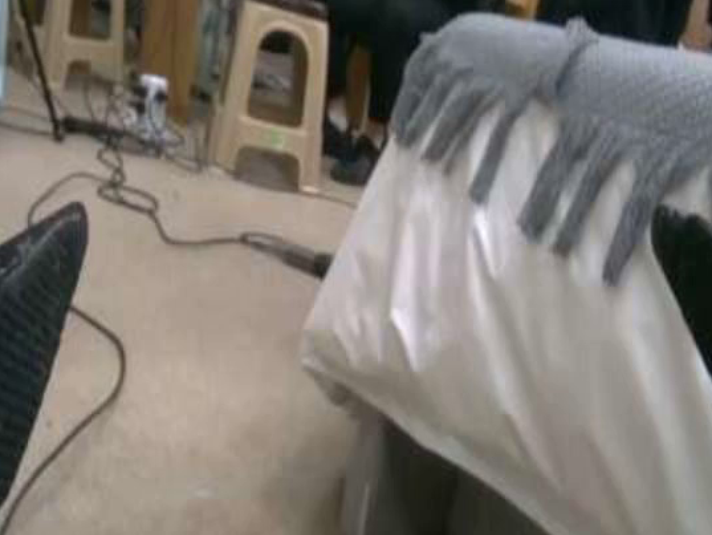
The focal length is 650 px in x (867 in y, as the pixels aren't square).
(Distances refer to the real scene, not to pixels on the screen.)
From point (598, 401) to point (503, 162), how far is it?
0.180 meters

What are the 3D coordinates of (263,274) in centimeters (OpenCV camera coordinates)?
(-20.2, 0.8, 141.5)

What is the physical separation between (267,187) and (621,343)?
149.4 centimetres

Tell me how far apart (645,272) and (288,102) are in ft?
5.376

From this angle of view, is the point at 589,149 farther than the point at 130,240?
No

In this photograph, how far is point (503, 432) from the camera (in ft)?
1.914

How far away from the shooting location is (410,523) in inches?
32.82

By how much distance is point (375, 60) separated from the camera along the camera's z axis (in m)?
2.179

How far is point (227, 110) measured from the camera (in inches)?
73.96

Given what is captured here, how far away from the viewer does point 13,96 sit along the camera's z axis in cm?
184.9

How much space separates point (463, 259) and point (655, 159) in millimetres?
184

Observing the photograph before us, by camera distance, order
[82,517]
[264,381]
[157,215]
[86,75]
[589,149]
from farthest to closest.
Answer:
[86,75] > [157,215] > [264,381] > [82,517] > [589,149]

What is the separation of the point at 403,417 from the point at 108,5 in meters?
1.940

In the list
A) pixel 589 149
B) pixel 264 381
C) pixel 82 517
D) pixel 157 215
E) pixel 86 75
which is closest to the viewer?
pixel 589 149

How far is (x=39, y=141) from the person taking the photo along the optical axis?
5.341 feet

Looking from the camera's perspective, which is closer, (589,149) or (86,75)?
(589,149)

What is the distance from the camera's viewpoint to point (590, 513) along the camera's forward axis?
0.528 meters

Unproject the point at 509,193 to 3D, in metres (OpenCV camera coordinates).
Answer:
(0.140, -0.052, 0.592)

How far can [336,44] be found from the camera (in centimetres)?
219.2

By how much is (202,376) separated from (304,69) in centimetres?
103.4

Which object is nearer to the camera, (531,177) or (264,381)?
(531,177)

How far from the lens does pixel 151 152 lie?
1.846 metres

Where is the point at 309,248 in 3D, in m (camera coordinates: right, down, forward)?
(-0.114, -0.039, 1.615)
